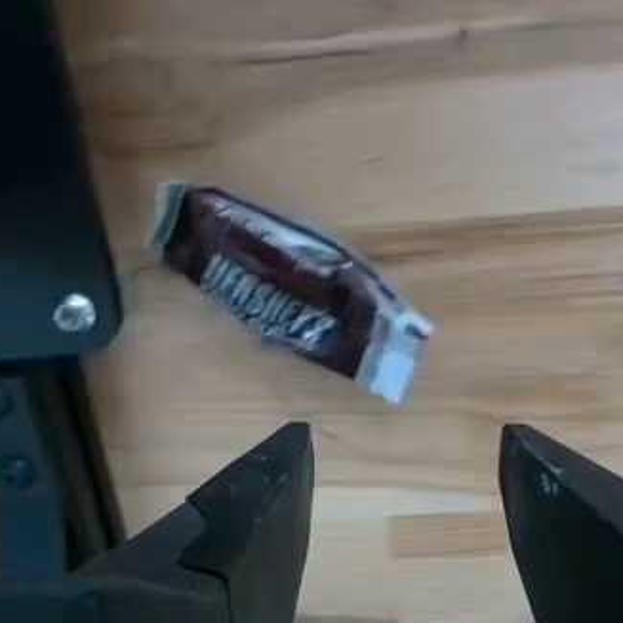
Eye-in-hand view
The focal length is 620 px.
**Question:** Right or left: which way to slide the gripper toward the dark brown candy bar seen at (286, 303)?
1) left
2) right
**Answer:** 1

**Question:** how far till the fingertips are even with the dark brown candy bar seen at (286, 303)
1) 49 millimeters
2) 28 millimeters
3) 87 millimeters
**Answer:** 1

